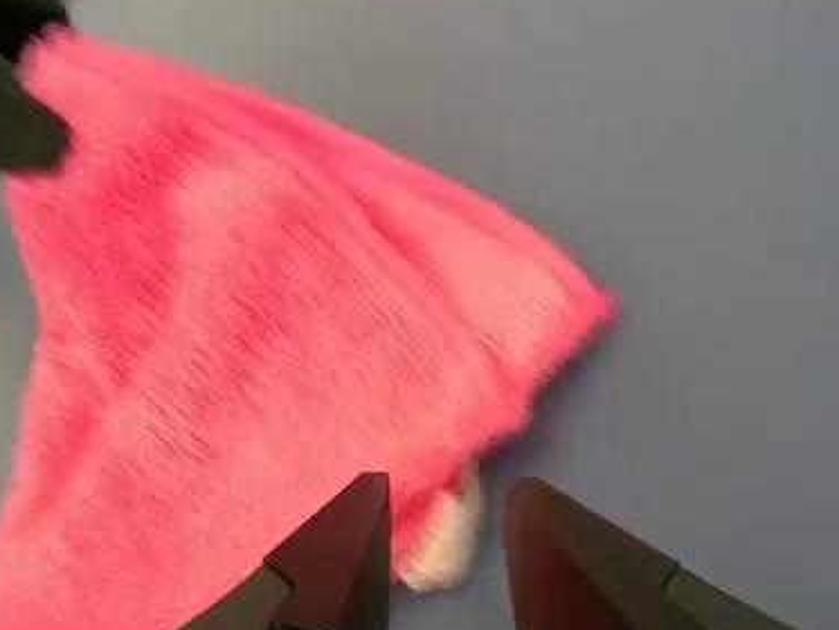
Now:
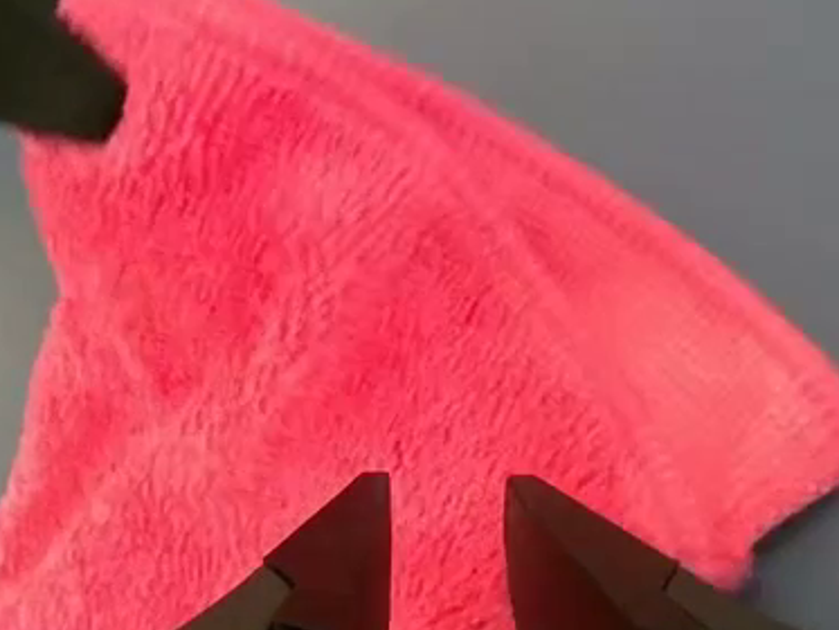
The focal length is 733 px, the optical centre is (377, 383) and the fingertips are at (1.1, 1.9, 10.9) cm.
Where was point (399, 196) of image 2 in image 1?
[275, 197]
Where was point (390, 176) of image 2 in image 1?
[266, 182]
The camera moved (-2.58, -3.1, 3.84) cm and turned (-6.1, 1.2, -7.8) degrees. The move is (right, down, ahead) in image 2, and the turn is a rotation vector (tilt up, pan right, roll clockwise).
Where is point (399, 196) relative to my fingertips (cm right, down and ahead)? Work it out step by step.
Same point in image 1: (275, 197)
Lens distortion: small
Corrected for the turn = (275, 197) rotated by (6.1, -1.2, 7.8) degrees = (288, 97)
Shift in x = 288 - 399 = -111 px
Pixels from centre = 288 - 377 = -89 px
Depth = (focal length * move right - pixels from centre * move ahead) / shift = (733 * (-2.58) - (-89) * 3.84) / (-111) = (-1891.14 - (-341.76)) / (-111) = -1549.38 / (-111) = 14.0 cm
Right of the camera = (x - centre x) * depth / focal length = (399 - 377) * 14.0 / 733 = 0.4 cm
Down from the camera = (y - centre y) * depth / focal length = (196 - 383) * 14.0 / 733 = -3.6 cm
Offset = (right, down, depth) - fingertips = (0.4, -3.6, 14.0) - (1.1, 1.9, 10.9) = (-0.7, -5.5, 3.1) cm
Between the fingers? no
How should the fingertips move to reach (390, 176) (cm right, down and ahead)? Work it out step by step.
Same point in image 1: (266, 182)
Lens distortion: small
Corrected for the turn = (266, 182) rotated by (6.1, -1.2, 7.8) degrees = (281, 80)
Shift in x = 281 - 390 = -109 px
Pixels from centre = 281 - 377 = -96 px
Depth = (focal length * move right - pixels from centre * move ahead) / shift = (733 * (-2.58) - (-96) * 3.84) / (-109) = (-1891.14 - (-368.64)) / (-109) = -1522.5 / (-109) = 14.0 cm
Right of the camera = (x - centre x) * depth / focal length = (390 - 377) * 14.0 / 733 = 0.2 cm
Down from the camera = (y - centre y) * depth / focal length = (176 - 383) * 14.0 / 733 = -4.0 cm
Offset = (right, down, depth) - fingertips = (0.2, -4.0, 14.0) - (1.1, 1.9, 10.9) = (-0.9, -5.9, 3.1) cm
Between the fingers? no
